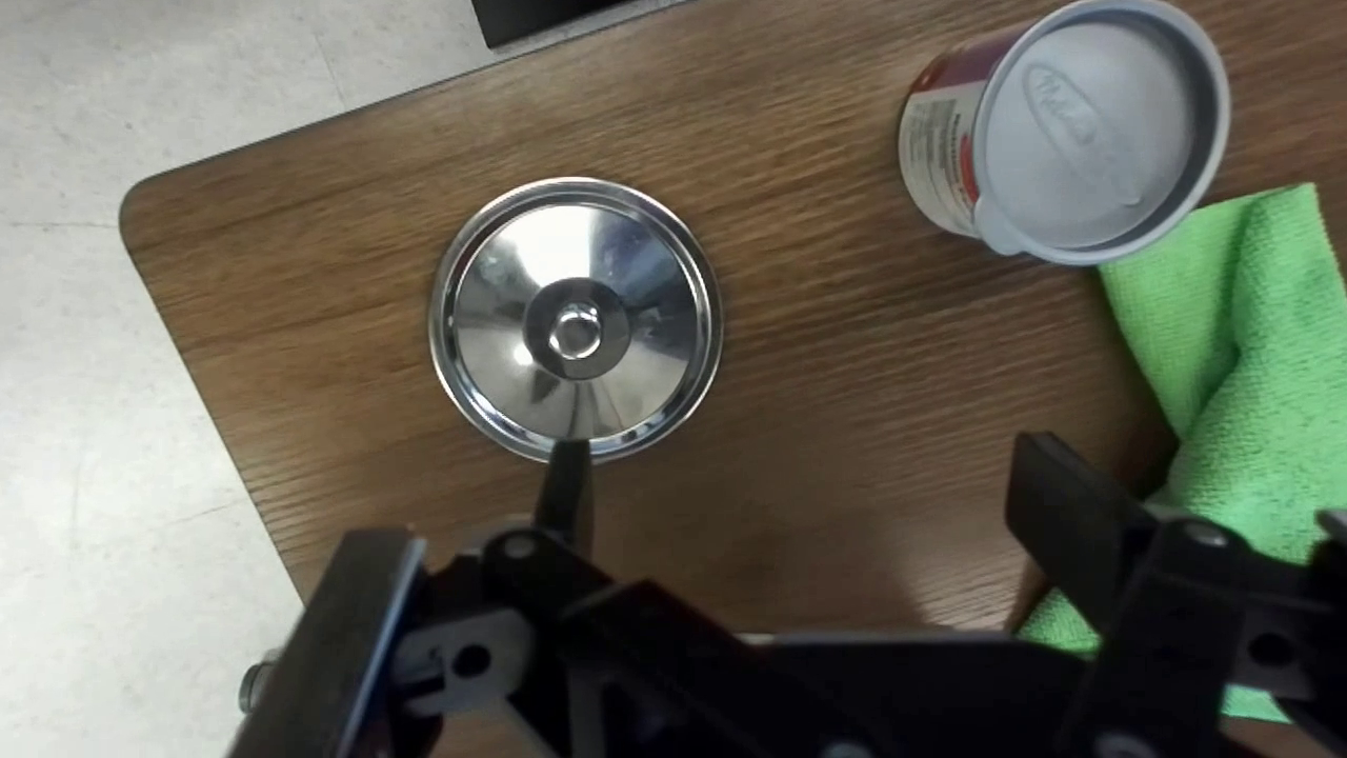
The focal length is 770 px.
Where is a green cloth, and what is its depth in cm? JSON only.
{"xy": [1227, 298], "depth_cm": 24.2}
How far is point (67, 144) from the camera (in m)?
0.985
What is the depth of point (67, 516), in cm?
111.6
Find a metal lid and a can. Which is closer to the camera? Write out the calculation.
Metal lid: at (573, 296), depth: about 26.6 cm
Can: at (1064, 122), depth: about 19.4 cm
Compare the depths: 19.4 < 26.6
Answer: can
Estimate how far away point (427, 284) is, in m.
0.267
